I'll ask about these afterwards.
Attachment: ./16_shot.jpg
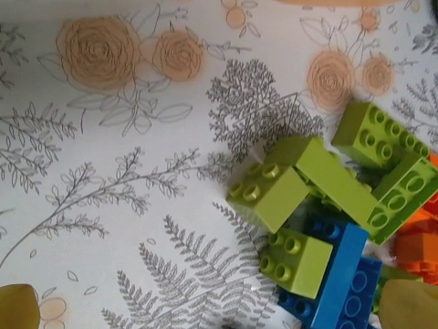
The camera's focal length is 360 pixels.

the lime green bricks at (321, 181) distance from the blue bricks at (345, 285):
2.5 inches
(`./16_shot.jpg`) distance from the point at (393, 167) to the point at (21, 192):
8.7 inches
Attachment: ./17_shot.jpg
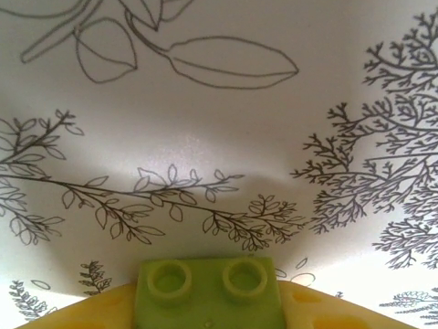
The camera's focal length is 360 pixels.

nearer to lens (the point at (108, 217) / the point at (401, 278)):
the point at (108, 217)
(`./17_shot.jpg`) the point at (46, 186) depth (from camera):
2.6 inches
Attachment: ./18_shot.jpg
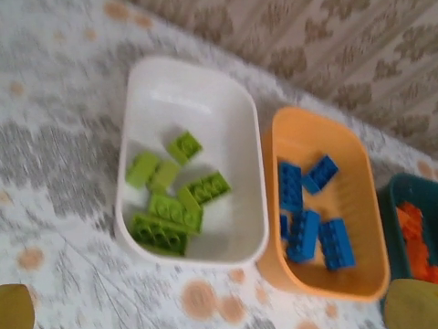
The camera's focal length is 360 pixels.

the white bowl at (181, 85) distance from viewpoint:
18.1 inches
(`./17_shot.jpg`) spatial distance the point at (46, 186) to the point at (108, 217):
0.6 inches
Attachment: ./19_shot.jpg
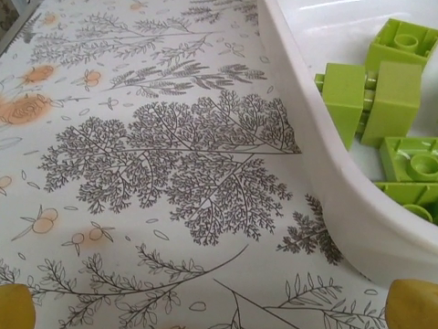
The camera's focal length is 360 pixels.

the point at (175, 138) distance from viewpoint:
8.3 inches
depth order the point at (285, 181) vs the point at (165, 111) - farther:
the point at (165, 111)
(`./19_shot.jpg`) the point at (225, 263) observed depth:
6.3 inches
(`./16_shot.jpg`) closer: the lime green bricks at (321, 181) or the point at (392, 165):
the lime green bricks at (321, 181)
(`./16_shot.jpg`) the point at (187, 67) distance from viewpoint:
7.6 inches
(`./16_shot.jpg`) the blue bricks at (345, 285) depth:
8.2 inches
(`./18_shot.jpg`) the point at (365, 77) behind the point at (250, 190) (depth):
7.0 inches
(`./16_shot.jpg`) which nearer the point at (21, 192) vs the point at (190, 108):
the point at (21, 192)
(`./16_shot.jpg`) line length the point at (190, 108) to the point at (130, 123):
1.4 inches
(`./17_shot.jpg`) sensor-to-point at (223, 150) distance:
2.6 inches
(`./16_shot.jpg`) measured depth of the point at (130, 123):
7.2 inches
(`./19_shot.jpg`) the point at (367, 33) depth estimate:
10.0 inches
